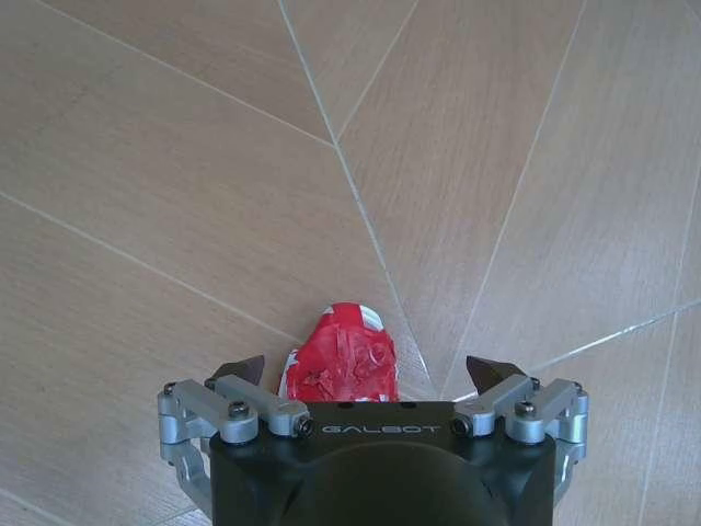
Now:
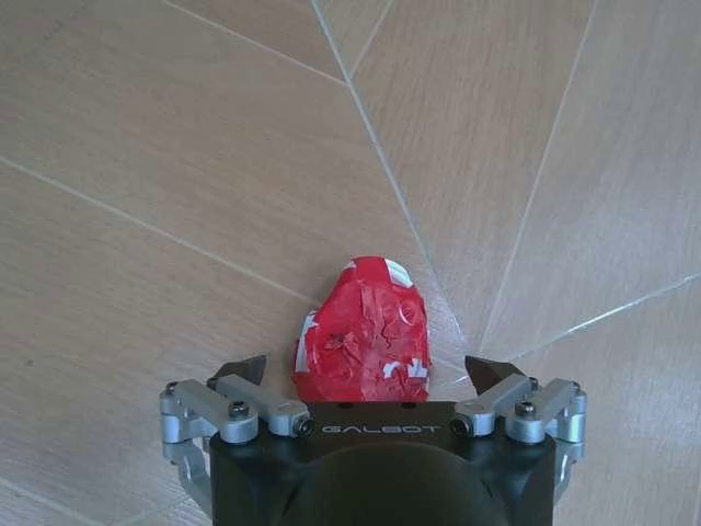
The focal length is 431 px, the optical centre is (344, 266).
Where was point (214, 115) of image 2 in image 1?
[215, 172]
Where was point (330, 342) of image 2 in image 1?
[308, 378]
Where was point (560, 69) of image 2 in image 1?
[524, 135]
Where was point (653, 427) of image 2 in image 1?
[600, 462]
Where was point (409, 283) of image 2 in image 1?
[380, 327]
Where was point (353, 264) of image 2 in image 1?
[331, 310]
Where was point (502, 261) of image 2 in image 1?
[467, 307]
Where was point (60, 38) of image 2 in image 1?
[86, 103]
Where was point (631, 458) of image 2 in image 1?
[579, 490]
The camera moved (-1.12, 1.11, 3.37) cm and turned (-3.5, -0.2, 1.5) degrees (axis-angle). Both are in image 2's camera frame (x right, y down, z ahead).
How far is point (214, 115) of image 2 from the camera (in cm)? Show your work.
Same point in image 1: (215, 172)
Lens distortion: small
Corrected for the turn = (215, 172) rotated by (3.5, 0.2, -1.5) degrees = (212, 148)
Shift in y = 148 - 115 = 33 px
Pixels from centre = 148 - 266 = -118 px
Depth = (focal length × move down - pixels from centre × move ahead) / shift = (431 × 1.11 - (-118) × 3.37) / 33 = (478.41 - (-397.66)) / 33 = 876.07 / 33 = 26.5 cm
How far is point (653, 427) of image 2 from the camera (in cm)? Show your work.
Same point in image 1: (600, 462)
Lens distortion: small
Corrected for the turn = (600, 462) rotated by (3.5, 0.2, -1.5) degrees = (600, 425)
Shift in x = 600 - 653 = -53 px
Pixels from centre = 600 - 344 = 256 px
Depth = (focal length × move right - pixels from centre × move ahead) / shift = (431 × (-1.12) - 256 × 3.37) / (-53) = (-482.72 - 862.72) / (-53) = -1345.44 / (-53) = 25.4 cm
